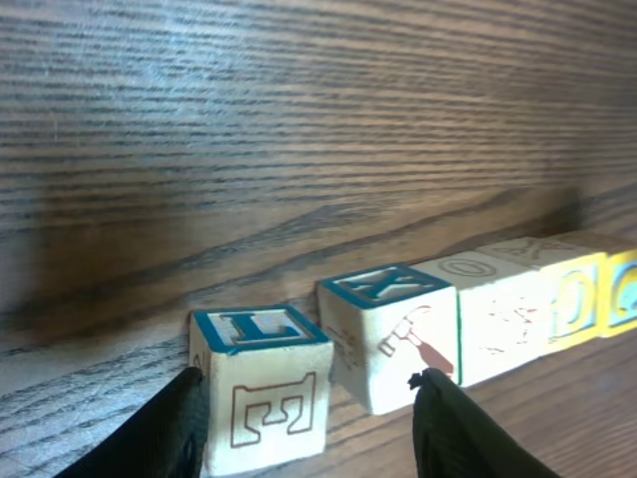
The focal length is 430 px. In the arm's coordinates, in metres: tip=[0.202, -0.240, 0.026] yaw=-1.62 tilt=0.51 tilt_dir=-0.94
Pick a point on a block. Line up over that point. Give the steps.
Block: pixel (259, 349)
Where the gripper would land: (297, 387)
Gap right in the image ~ -0.008 m
Gap up in the image ~ 0.010 m
Image right, in the arm's axes = (cos(yaw), sin(yaw)) = (cos(-1.62), sin(-1.62)) = (-0.049, -0.999)
Image up, in the arm's axes = (-sin(yaw), cos(yaw)) = (0.999, -0.049)
Move = gap right * image right + gap up * image up = -0.008 * (-0.049, -0.999) + 0.010 * (0.999, -0.049) = (0.010, 0.008) m
New position = tip + move = (0.202, -0.240) + (0.010, 0.008) = (0.212, -0.232) m
Distance to move = sqrt(0.010**2 + 0.008**2) = 0.013 m
Lined up before moving (within 0.02 m)? 0.013 < 0.02, so yes
